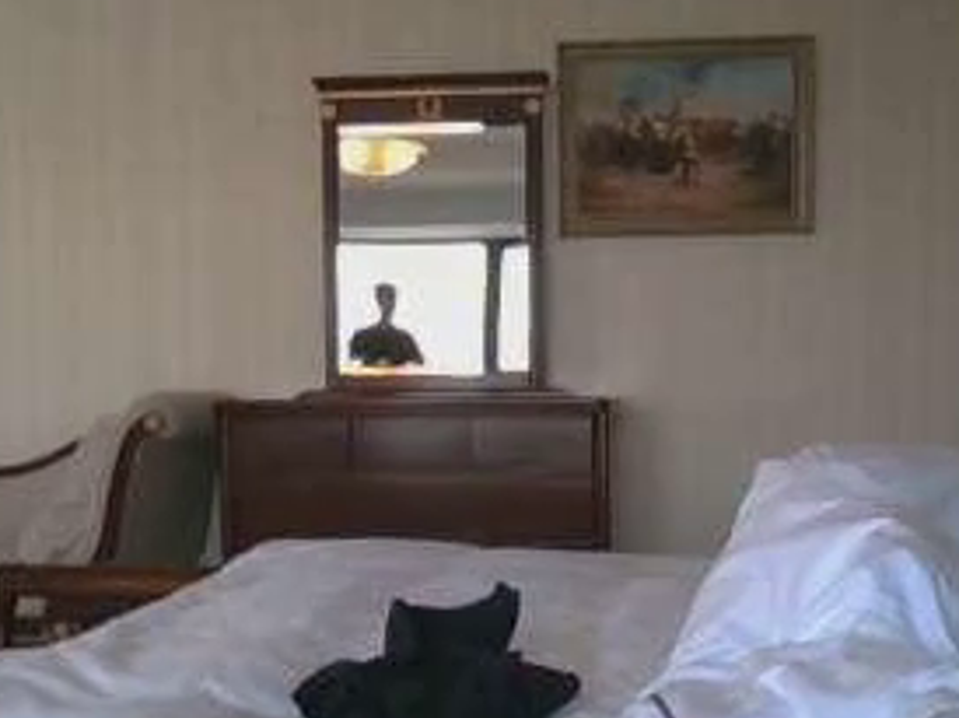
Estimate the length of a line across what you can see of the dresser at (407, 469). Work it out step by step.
Actual size ≈ 111.9 cm
Opposite edges: (222, 471), (607, 468)
Size in pixels = sqrt((607 - 222)^2 + (471 - 468)^2) = 385 px
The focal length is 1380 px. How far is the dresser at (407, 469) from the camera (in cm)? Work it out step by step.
Depth = focal length * actual size / size in pixels = 1380 * 111.9 / 385 = 401.1 cm
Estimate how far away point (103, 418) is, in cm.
449.8
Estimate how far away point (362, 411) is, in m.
3.97
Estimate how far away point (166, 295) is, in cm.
446.4
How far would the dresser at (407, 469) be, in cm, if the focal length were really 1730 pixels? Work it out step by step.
Depth = focal length * actual size / size in pixels = 1730 * 111.9 / 385 = 502.8 cm
